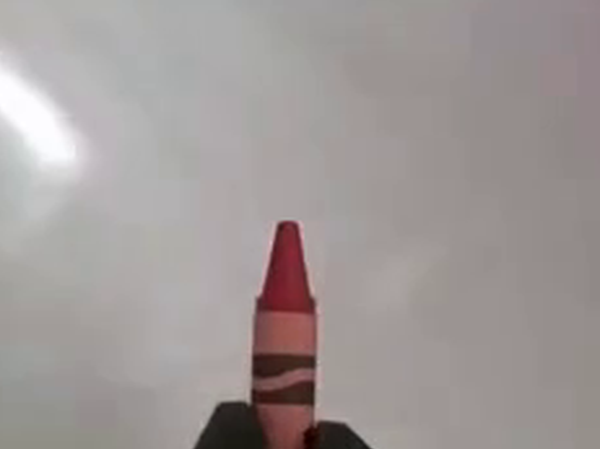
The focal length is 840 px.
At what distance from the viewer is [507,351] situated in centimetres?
20.5

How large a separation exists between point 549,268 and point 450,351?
35mm

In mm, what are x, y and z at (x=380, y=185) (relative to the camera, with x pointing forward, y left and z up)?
(199, -18, 8)

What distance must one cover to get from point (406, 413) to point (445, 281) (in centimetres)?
3.2

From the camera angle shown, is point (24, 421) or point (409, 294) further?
point (409, 294)

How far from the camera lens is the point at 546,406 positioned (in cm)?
20.6

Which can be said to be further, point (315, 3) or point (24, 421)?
point (315, 3)

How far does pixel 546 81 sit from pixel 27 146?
0.129 meters

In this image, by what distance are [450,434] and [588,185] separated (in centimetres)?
7.4

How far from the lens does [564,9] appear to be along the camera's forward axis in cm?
22.9

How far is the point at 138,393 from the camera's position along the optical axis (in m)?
0.169

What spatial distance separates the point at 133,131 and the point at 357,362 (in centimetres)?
7.0

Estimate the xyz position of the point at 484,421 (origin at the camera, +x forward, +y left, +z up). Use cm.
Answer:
(19.9, -4.3, -4.6)

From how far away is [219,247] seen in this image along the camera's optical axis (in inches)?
7.12

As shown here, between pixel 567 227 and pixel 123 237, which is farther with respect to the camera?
pixel 567 227

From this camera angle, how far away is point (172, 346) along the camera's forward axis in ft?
0.570

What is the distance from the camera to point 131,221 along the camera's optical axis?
0.572ft

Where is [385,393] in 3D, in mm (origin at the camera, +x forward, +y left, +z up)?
(190, -19, -38)

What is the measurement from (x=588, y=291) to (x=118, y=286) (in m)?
0.117

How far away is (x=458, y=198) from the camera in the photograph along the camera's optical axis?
0.207 m

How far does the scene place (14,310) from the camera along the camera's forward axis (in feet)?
0.531
